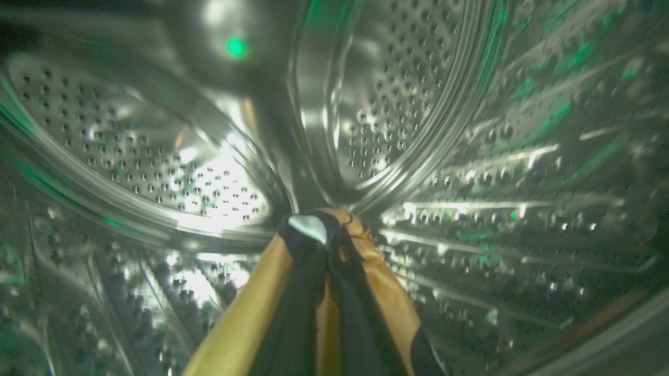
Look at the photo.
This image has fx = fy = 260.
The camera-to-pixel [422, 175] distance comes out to 271 millimetres.
